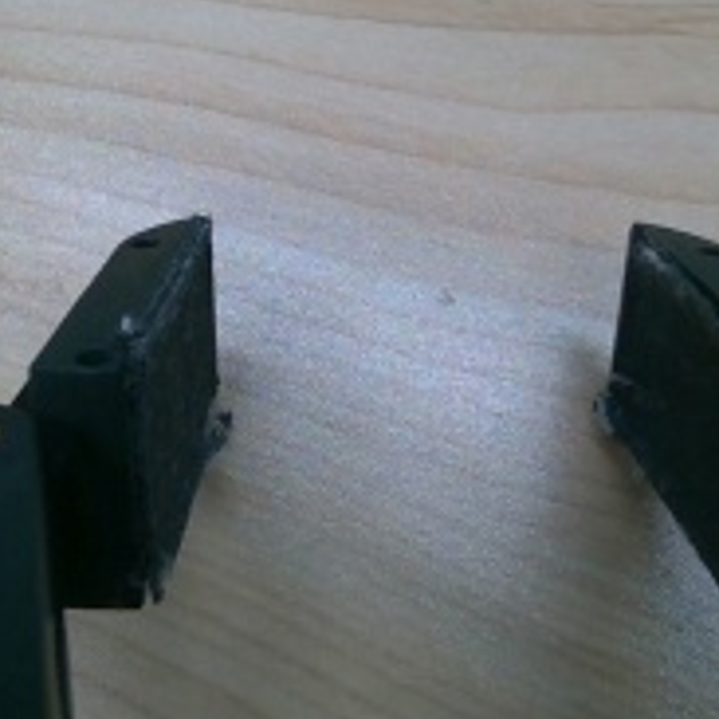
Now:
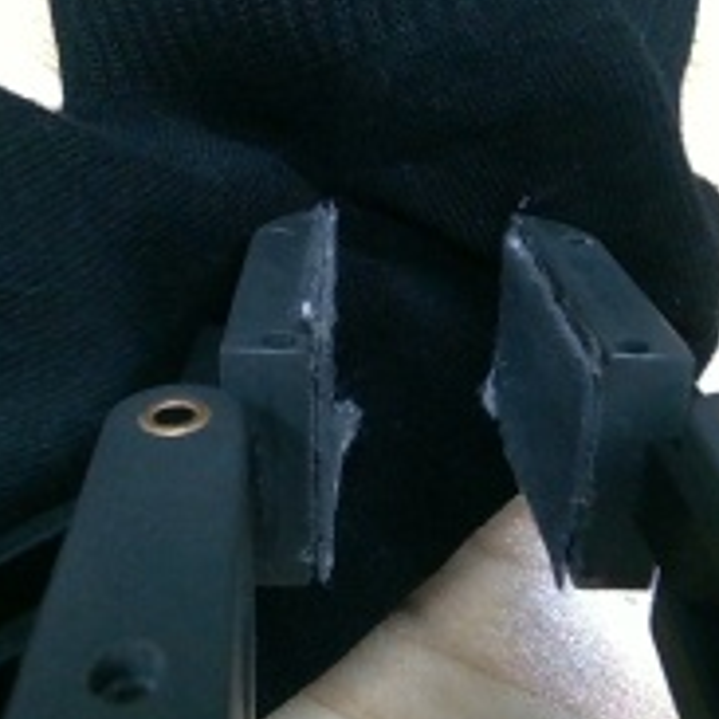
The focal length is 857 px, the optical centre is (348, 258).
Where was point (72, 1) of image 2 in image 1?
out of view
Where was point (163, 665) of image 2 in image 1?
on the gripper
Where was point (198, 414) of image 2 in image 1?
on the gripper
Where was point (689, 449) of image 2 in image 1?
on the gripper
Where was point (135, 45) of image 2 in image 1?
out of view
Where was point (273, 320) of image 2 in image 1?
on the gripper
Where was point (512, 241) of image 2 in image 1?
on the gripper
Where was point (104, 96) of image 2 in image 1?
out of view
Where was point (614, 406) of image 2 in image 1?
on the gripper
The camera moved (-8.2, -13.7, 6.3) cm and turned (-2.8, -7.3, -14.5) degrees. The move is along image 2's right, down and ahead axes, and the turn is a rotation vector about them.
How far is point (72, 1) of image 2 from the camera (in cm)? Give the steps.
In image 1: out of view, so can't triangulate
Estimated depth ≈ 10.6 cm
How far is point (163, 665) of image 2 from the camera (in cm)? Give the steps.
In image 1: it moves with the camera, so can't triangulate
Estimated depth ≈ 4.7 cm
